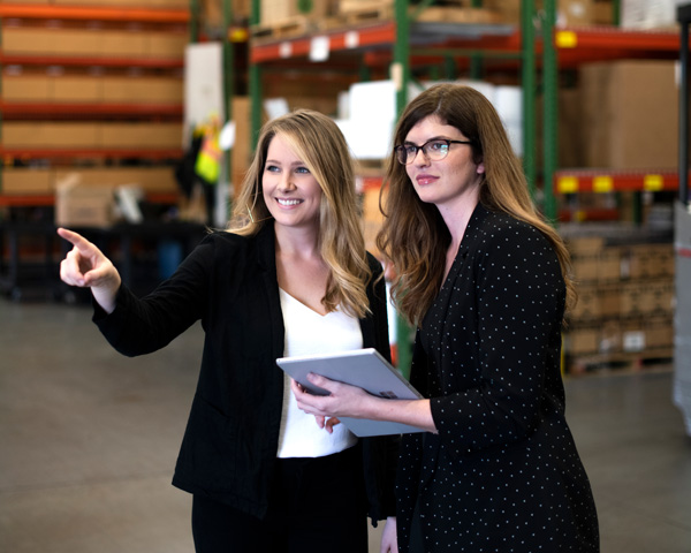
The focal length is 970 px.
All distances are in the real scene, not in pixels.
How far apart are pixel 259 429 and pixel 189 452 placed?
0.18m

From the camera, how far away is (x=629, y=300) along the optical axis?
6.88m

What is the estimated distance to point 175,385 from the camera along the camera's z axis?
654 cm

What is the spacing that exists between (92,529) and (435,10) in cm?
405

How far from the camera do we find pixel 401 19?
606 cm

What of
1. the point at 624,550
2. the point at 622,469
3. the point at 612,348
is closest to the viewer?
the point at 624,550

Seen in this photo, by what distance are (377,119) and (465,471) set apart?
4.59 m

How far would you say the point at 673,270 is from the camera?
707 centimetres

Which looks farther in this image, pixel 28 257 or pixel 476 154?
pixel 28 257

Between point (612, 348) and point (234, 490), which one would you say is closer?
point (234, 490)

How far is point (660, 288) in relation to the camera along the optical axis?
6.99 meters

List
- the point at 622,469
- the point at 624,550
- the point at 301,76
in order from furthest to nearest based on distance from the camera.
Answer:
the point at 301,76
the point at 622,469
the point at 624,550

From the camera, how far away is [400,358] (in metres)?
6.18

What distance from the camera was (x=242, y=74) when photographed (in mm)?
11367

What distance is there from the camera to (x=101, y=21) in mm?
12414

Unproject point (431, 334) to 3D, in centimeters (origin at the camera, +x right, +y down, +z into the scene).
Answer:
(17, 12, 195)

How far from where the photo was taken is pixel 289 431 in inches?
84.8

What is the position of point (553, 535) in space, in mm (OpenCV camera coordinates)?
(388, 483, 1815)

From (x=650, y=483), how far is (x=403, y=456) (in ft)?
9.44

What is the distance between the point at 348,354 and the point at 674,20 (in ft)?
19.6

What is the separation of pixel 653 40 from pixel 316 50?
7.74 feet

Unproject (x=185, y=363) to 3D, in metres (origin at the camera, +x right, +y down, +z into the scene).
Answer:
(-1.19, 0.65, 7.27)

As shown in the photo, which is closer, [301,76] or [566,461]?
[566,461]
